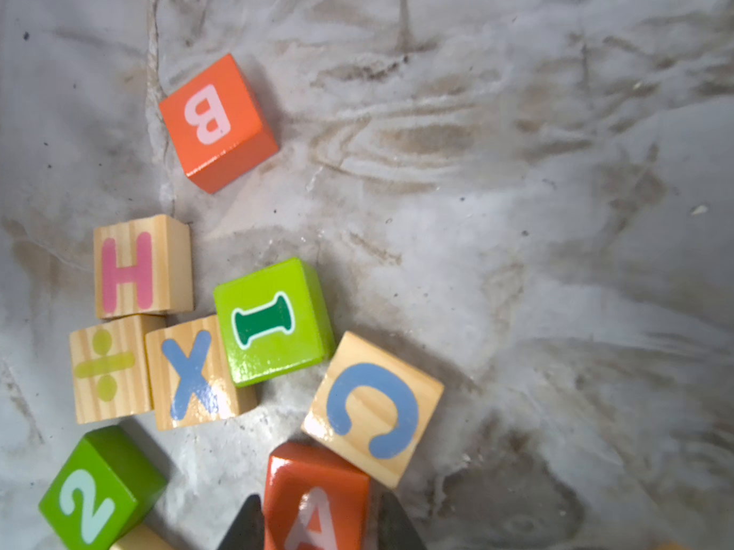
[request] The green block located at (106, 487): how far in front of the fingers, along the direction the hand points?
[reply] 0.015 m
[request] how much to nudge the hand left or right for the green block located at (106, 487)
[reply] left 0.069 m
